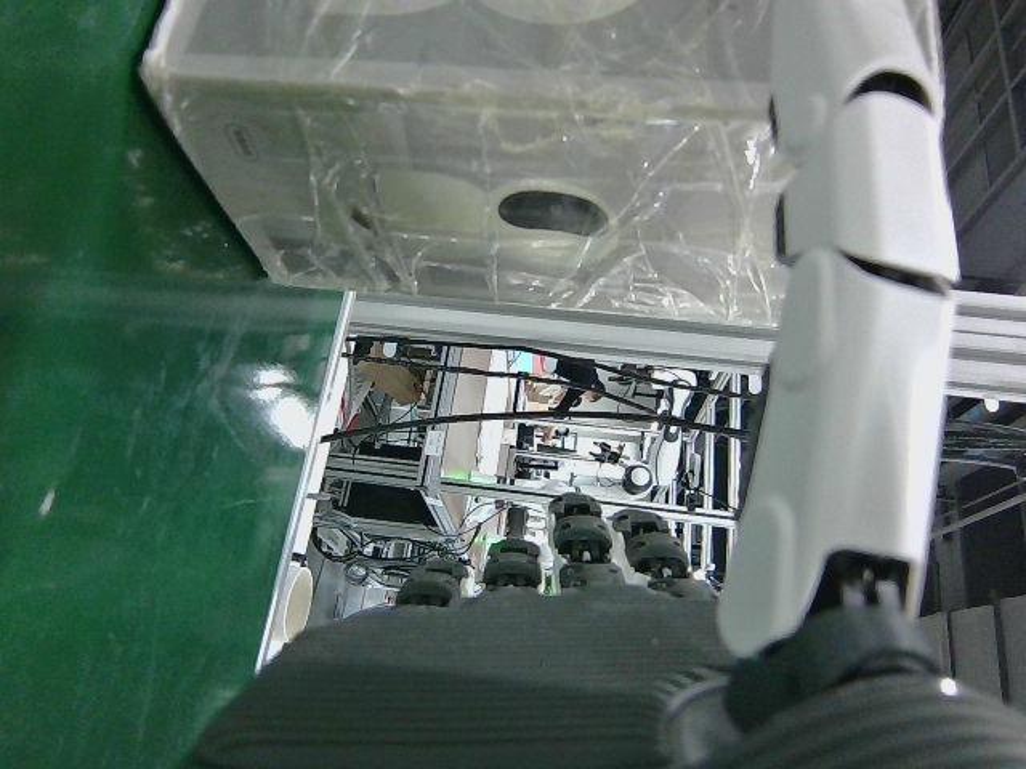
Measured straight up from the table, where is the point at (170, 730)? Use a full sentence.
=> The point at (170, 730) is 0.0 centimetres above the table.
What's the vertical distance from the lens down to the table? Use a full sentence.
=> The camera is 9.7 centimetres above the table.
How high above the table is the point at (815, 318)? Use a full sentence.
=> Measured up from the table, the point at (815, 318) is at 12.1 centimetres.
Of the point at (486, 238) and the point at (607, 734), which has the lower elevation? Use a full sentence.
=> The one that's lower is the point at (486, 238).
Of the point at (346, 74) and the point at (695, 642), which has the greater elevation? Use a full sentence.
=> Of the point at (346, 74) and the point at (695, 642), the point at (695, 642) is higher.
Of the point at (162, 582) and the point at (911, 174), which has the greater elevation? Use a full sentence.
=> Of the point at (162, 582) and the point at (911, 174), the point at (911, 174) is higher.
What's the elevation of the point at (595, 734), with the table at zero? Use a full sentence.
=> Relative to the table, the height of the point at (595, 734) is 10.3 centimetres.
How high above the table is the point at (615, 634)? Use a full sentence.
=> The point at (615, 634) is 10.5 centimetres above the table.
